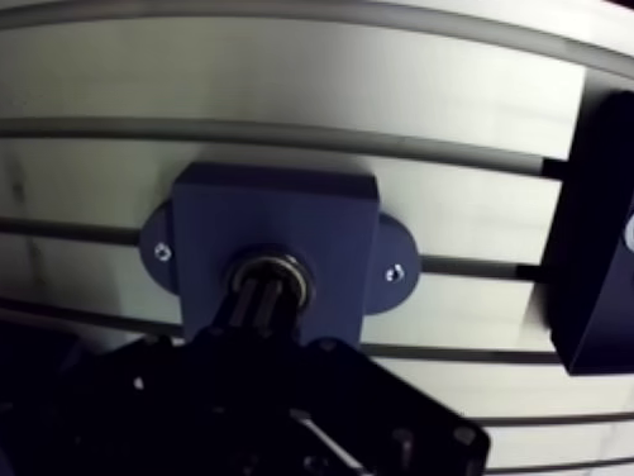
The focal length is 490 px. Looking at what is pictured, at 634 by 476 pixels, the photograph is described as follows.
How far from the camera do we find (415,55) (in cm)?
16.6

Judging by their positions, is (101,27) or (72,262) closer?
(101,27)

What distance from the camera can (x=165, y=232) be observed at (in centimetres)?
19.4

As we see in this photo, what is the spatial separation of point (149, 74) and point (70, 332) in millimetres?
148

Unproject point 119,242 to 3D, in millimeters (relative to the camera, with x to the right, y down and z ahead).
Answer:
(-91, 2, 211)

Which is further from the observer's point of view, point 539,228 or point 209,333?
point 539,228

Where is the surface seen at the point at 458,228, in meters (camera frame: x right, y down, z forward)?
(0.059, -0.004, 0.196)

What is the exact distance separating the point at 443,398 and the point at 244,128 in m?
0.169

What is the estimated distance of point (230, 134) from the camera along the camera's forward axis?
0.190 m

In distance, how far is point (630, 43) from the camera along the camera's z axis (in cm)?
15.4

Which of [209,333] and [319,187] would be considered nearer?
[209,333]

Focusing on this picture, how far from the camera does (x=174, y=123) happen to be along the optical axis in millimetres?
190

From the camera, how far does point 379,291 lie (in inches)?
7.88

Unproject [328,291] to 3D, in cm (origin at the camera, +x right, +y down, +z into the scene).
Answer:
(0.4, 2.1, 18.7)

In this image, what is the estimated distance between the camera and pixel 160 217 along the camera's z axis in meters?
0.192

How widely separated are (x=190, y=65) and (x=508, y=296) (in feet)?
0.554

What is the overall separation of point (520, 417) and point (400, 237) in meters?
0.152

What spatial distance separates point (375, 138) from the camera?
0.615 feet

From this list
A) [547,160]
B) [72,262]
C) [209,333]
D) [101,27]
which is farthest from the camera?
[72,262]

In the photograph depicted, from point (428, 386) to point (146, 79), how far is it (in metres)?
0.197

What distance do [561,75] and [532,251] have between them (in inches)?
3.07

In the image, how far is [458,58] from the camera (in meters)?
0.165

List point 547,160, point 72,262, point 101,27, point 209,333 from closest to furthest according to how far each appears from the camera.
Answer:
point 209,333, point 101,27, point 547,160, point 72,262
